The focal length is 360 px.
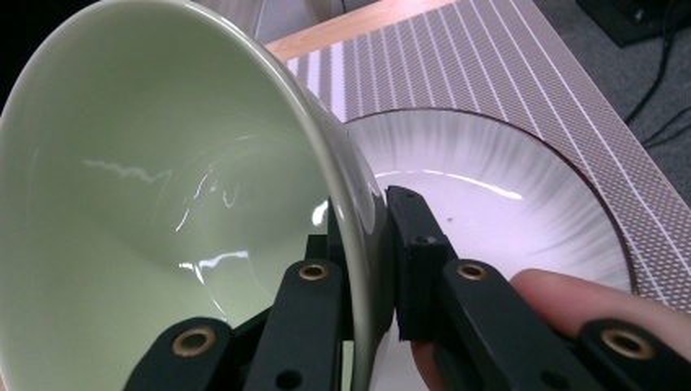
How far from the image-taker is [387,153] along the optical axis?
0.208 m

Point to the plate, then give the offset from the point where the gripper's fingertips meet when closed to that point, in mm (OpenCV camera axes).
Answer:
(506, 204), offset (69, -2, 58)

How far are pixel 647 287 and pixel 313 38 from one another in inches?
12.67

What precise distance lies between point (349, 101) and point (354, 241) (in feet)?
0.717

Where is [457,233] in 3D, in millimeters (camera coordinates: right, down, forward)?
(56, 19, 176)

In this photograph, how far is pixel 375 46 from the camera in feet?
0.995

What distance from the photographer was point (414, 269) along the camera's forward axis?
7.5 cm

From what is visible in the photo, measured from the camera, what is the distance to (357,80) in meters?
0.285

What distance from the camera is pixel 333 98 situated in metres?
0.282

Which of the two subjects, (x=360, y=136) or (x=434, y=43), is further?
(x=434, y=43)

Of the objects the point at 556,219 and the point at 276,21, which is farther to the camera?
the point at 276,21

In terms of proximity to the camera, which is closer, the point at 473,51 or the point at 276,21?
the point at 473,51

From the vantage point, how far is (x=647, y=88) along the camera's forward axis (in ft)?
3.071

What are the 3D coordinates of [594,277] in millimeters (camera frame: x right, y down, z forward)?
(92, 31, 130)

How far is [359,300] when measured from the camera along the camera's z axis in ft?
0.227

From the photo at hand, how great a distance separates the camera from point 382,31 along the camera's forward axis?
0.312 metres

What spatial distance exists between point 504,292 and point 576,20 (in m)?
1.451

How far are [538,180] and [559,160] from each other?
0.042 feet
